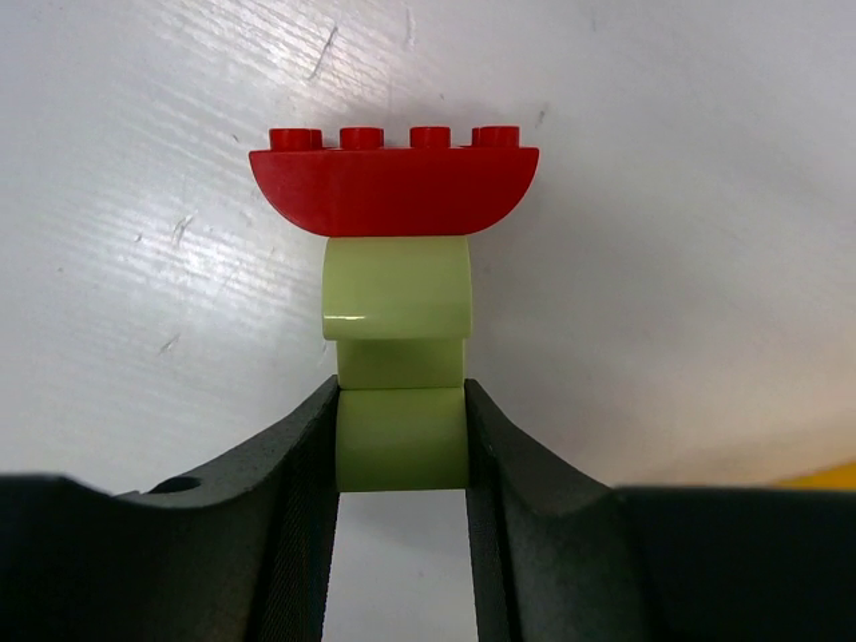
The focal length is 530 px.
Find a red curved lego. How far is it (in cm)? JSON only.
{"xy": [435, 187], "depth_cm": 11.3}
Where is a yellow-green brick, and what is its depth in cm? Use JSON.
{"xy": [391, 286], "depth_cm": 11.2}
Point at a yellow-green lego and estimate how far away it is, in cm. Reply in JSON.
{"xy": [399, 438], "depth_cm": 12.2}
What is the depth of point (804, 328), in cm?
18.6
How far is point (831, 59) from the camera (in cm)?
15.7
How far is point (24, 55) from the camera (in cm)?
14.0
